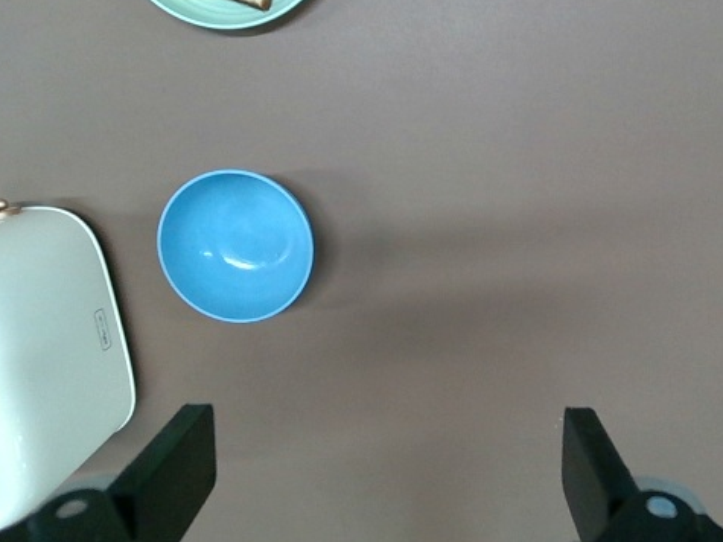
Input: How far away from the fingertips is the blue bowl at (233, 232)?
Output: 418mm
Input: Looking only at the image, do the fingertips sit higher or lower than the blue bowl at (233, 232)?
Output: lower
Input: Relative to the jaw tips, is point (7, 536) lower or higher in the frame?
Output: lower
